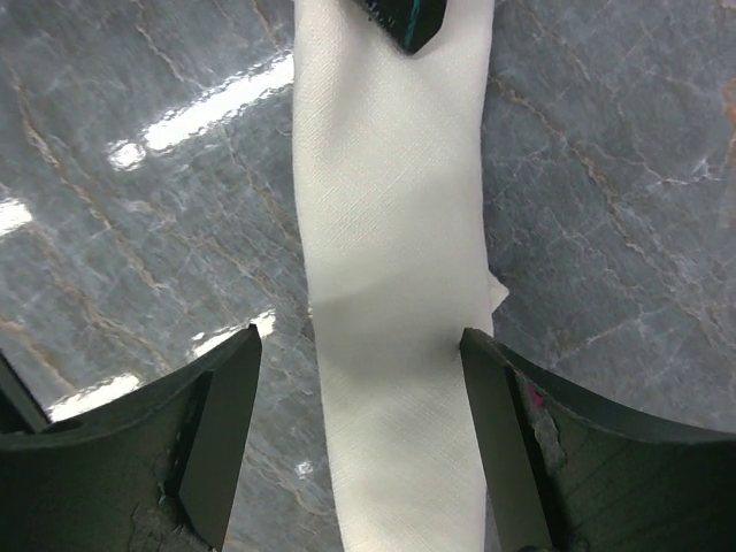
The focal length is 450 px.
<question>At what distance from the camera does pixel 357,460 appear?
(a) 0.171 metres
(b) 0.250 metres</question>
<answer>a</answer>
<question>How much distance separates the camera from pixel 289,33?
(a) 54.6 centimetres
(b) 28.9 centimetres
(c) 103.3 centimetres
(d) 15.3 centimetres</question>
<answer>d</answer>
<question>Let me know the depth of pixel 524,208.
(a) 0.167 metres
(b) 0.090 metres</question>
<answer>a</answer>
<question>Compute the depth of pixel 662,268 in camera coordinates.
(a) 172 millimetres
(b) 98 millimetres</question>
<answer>a</answer>
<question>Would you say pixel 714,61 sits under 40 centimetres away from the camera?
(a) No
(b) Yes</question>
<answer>b</answer>
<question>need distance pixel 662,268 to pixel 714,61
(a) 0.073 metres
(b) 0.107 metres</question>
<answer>a</answer>
